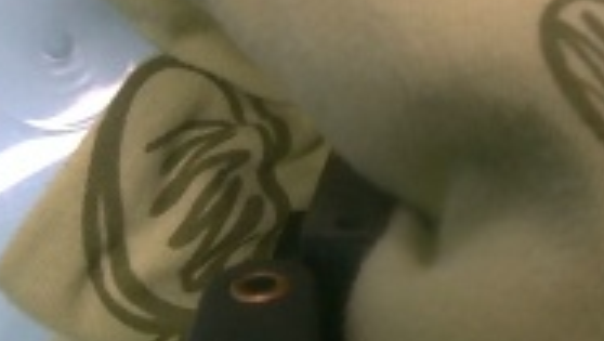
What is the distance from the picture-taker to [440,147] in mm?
65

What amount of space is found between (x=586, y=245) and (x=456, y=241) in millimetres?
13

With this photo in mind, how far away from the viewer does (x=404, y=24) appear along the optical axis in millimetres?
59

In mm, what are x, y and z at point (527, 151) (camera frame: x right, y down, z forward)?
(20, -2, 60)

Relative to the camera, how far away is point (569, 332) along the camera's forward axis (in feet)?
0.193

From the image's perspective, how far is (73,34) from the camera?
0.142 metres

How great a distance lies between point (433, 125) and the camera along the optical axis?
0.207 feet

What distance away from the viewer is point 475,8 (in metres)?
0.058

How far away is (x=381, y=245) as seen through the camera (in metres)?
0.075

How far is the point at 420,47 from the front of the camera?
59mm

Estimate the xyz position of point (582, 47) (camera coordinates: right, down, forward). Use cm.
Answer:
(2.5, -1.1, 5.9)

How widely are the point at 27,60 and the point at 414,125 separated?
10.0cm

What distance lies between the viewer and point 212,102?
0.104m

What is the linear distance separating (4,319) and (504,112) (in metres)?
0.109

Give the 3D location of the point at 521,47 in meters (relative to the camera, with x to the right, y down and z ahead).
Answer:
(0.019, -0.011, 0.058)

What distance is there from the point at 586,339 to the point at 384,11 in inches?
1.31

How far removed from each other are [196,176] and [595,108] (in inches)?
2.35
